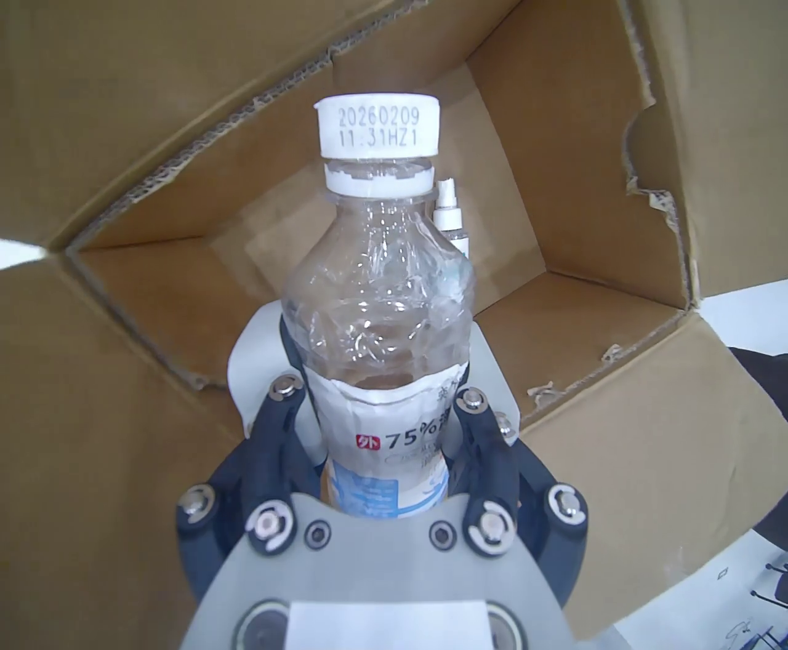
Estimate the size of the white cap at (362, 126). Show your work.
Physical span ≈ 3.1 cm
Endpoints: (319, 127), (439, 125)
Apparent span = √((439 - 319)² + (127 - 125)²) = 120 px
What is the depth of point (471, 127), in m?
0.219
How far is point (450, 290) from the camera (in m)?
0.084
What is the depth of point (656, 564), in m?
0.141
